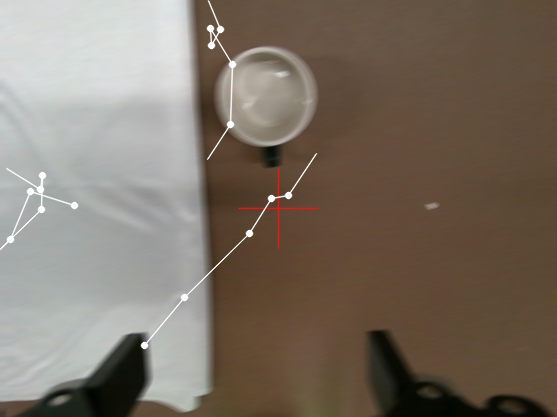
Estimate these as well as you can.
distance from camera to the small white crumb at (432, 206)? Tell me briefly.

Roughly 49.4 centimetres from the viewpoint.

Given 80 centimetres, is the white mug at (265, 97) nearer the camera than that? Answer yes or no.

Yes

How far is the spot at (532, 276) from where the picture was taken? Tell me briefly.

It's about 53.0 centimetres away.

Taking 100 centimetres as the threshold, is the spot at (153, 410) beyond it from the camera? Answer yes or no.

No

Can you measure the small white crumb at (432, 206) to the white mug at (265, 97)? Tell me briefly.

About 26.0 centimetres.

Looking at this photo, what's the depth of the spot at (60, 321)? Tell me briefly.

Estimated at 56.8 centimetres.

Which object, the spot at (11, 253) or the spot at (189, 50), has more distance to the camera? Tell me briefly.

Probably the spot at (11, 253).

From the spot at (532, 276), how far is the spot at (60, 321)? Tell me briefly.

Somewhere around 69.7 centimetres.

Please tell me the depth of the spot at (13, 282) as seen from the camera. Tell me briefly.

54.3 centimetres, roughly.

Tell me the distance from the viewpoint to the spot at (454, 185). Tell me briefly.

48.3 centimetres from the camera.

